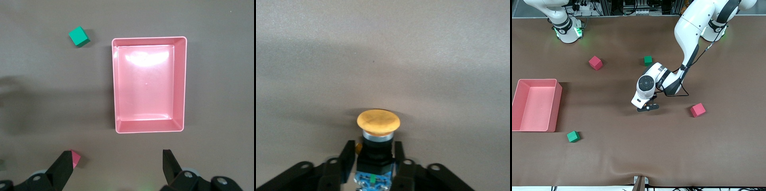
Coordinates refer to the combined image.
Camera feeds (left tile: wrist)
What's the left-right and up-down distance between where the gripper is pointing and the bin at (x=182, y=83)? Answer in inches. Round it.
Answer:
right by 8 in; up by 2 in
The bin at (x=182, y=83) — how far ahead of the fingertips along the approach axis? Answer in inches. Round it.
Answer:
15 in
